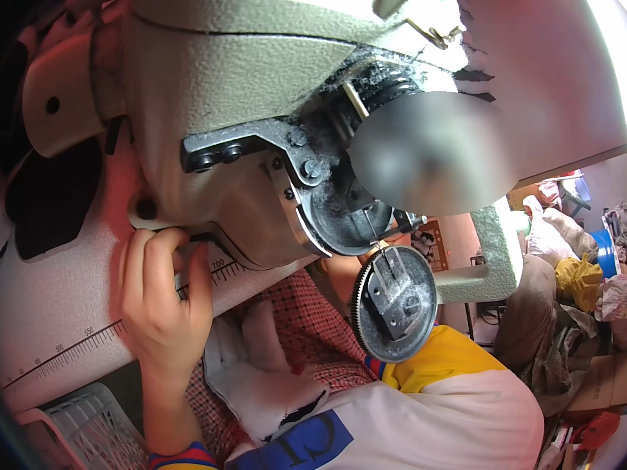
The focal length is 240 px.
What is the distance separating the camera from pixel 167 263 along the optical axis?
0.403 ft

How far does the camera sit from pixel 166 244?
12.6cm

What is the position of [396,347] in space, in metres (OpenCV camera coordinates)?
(0.040, 0.056, 0.105)

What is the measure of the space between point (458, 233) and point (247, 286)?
1.876 metres

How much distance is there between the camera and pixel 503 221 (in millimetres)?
85

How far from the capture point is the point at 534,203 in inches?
59.55

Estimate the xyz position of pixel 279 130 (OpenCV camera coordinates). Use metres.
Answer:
(-0.012, -0.035, 0.074)

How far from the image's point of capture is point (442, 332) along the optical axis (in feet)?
0.865

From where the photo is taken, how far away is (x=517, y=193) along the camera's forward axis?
1.739 m

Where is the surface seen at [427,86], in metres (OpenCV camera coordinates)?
(0.048, -0.065, 0.082)

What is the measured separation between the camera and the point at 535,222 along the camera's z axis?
1.376 meters

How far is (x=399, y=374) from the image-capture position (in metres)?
0.264

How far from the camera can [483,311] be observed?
1658 millimetres
